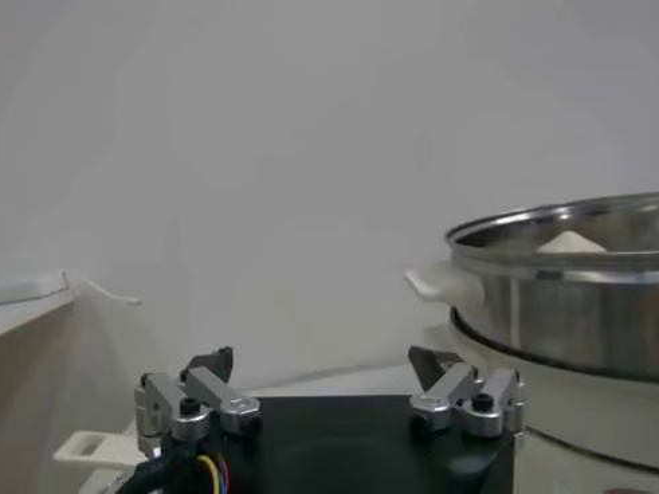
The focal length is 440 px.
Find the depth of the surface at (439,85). 0.661 m
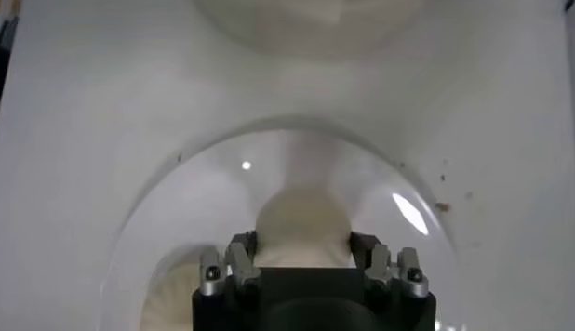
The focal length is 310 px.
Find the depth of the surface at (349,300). 0.142 m
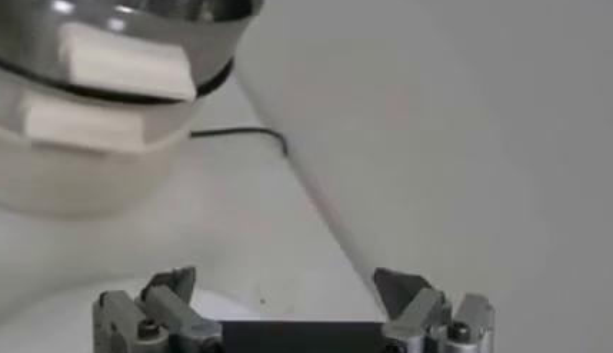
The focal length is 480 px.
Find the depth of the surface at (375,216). 0.585 m
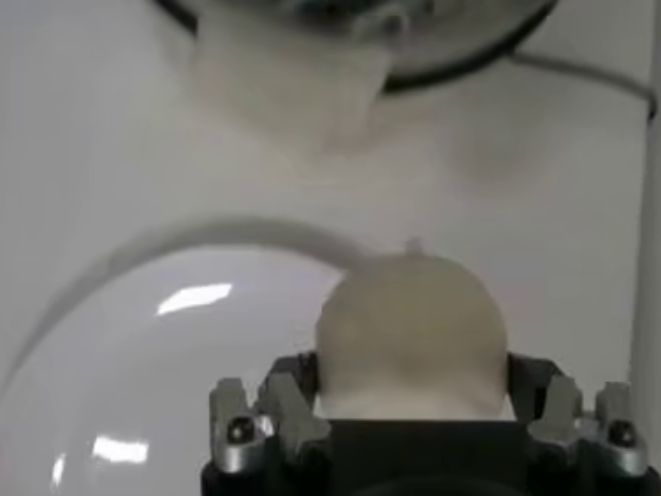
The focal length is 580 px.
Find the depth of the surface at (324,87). 0.263 m
